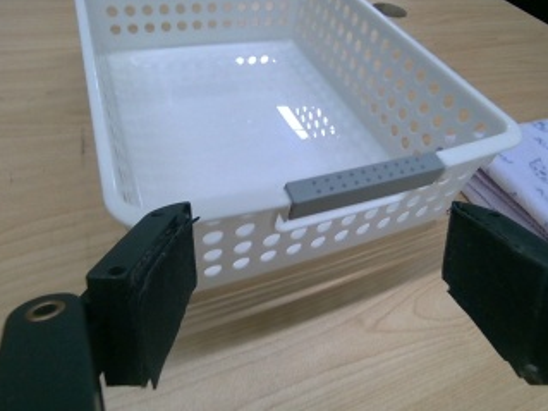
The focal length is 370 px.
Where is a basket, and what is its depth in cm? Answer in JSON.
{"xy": [282, 116], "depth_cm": 31.4}
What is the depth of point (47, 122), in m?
0.27
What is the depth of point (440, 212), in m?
0.25
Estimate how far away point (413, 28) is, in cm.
47.9
